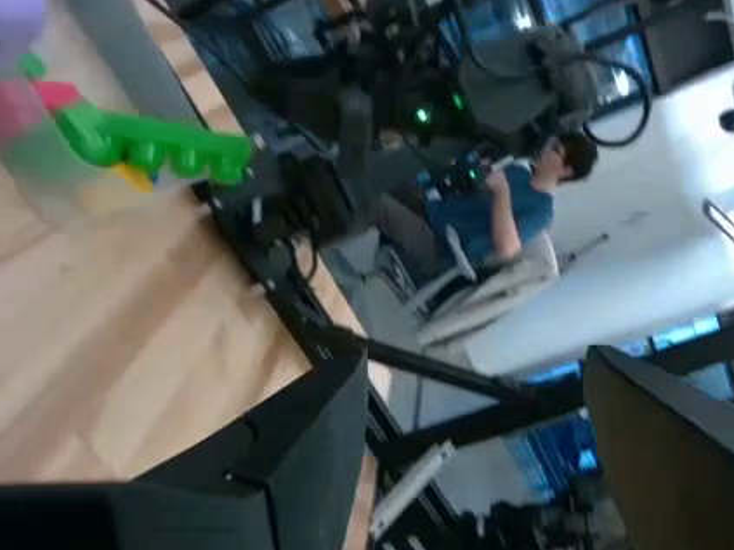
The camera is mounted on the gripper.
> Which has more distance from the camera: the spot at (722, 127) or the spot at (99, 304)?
the spot at (722, 127)
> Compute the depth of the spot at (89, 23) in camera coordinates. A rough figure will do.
around 22 inches
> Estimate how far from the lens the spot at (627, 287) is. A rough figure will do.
around 167 inches
